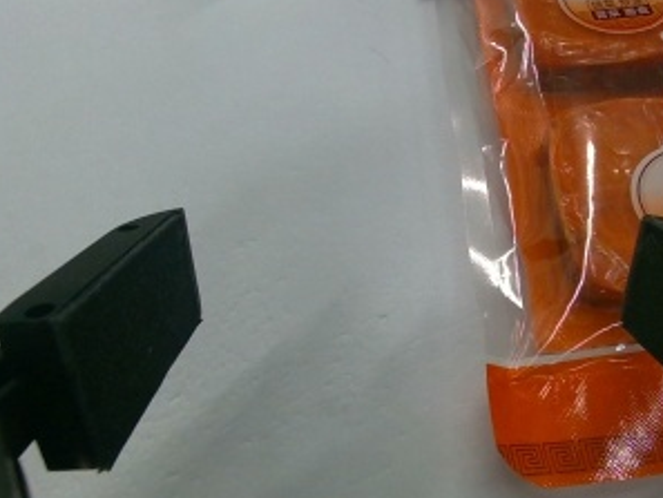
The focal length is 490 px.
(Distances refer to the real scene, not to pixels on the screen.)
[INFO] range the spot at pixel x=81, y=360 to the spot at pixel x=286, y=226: 9 cm
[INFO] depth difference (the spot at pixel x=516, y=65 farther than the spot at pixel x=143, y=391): 6 cm
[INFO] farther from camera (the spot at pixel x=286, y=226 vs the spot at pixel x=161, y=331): the spot at pixel x=286, y=226
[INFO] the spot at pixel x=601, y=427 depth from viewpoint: 10 cm
